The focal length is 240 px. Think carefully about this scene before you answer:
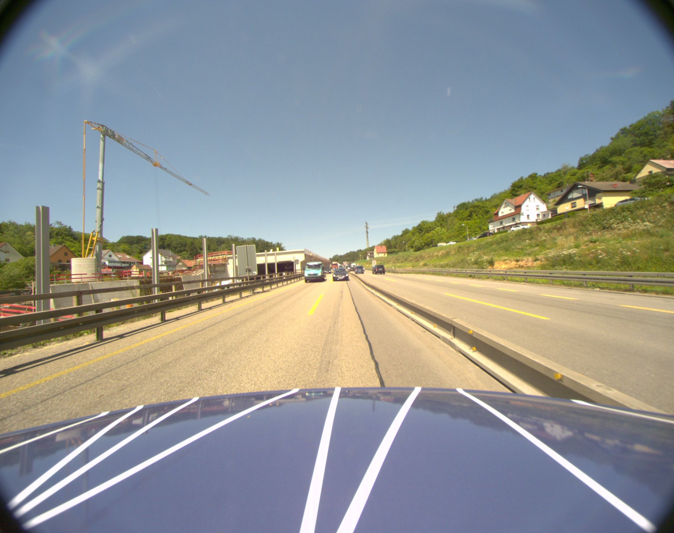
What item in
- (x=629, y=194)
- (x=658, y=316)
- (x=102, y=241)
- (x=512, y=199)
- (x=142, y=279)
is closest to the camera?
(x=658, y=316)

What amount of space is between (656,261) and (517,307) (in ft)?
39.8

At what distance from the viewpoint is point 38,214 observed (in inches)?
330

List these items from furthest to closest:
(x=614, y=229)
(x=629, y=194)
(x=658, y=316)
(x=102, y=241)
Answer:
1. (x=629, y=194)
2. (x=102, y=241)
3. (x=614, y=229)
4. (x=658, y=316)

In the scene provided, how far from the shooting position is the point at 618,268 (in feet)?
47.8

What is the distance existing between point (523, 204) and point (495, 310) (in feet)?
267

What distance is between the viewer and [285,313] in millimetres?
9074

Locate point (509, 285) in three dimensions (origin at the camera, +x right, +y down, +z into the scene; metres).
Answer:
(11.92, 1.13, 16.49)

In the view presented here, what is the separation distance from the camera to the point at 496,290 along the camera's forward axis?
1398cm

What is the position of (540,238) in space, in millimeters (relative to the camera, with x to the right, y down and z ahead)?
(30162, -4618, 35300)

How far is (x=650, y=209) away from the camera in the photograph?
25.6 meters

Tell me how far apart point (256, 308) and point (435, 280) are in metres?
18.4

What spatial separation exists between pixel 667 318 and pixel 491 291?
7088 mm

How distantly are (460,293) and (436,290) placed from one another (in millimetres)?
2146

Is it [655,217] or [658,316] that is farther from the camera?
[655,217]

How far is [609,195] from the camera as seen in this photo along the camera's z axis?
167 feet

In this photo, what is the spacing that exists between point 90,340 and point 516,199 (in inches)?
3759

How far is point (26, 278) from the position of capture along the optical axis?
42.4 metres

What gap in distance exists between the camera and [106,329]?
5.50 metres

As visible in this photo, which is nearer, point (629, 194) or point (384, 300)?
point (384, 300)

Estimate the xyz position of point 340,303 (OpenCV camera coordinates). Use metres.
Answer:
(0.11, 1.56, 10.68)

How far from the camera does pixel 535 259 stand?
74.8ft

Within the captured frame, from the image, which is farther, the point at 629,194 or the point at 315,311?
the point at 629,194
